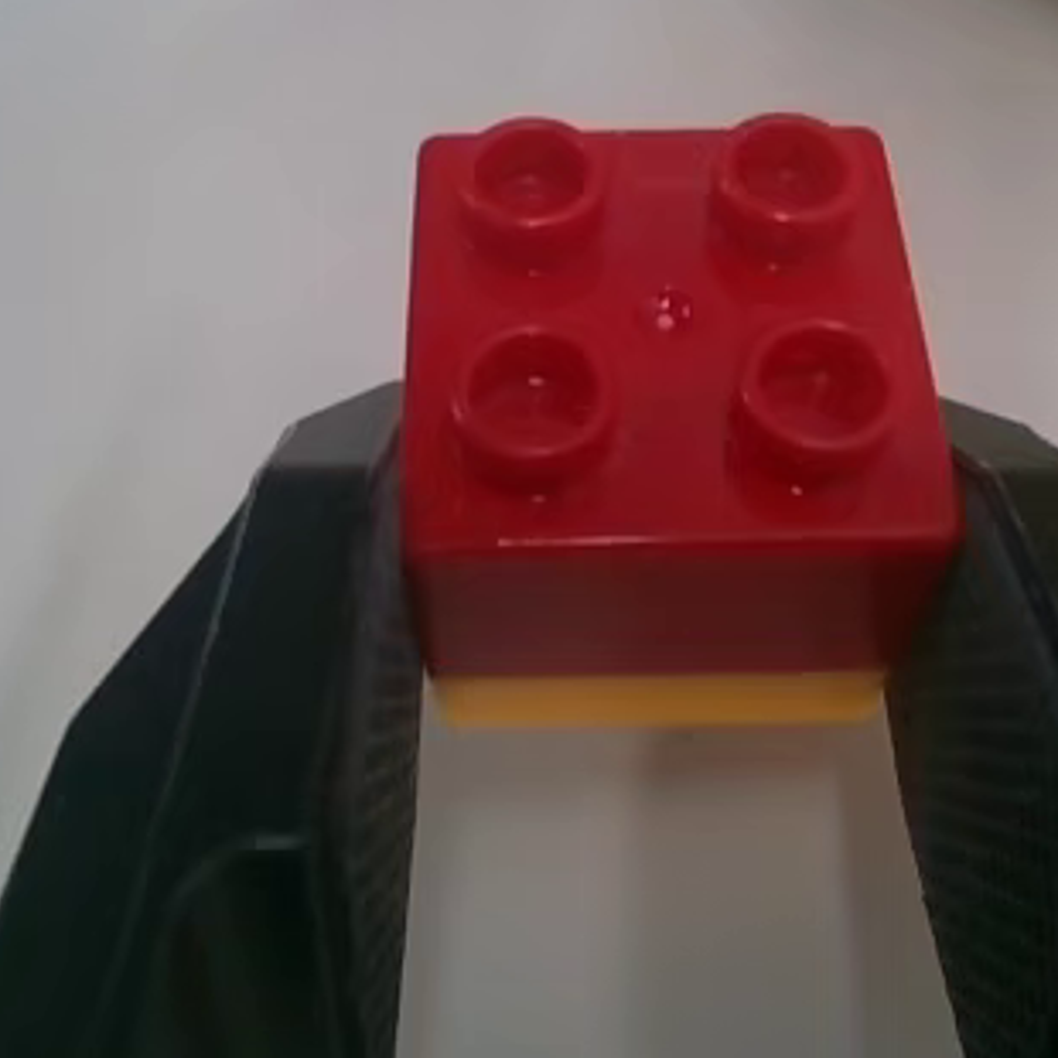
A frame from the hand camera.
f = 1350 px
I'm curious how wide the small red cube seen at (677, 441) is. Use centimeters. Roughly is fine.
Looks like 3 centimeters.
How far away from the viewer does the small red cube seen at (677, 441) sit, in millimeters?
Roughly 78 millimeters from the viewpoint.
